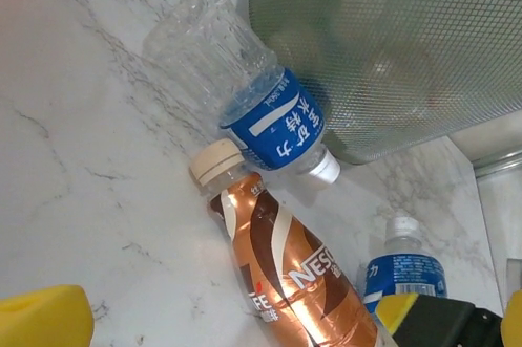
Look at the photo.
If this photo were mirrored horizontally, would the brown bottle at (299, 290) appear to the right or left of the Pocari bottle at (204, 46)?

left

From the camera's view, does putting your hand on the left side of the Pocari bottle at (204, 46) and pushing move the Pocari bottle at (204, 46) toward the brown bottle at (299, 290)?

yes

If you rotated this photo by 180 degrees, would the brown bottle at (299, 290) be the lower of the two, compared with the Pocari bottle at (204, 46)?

no

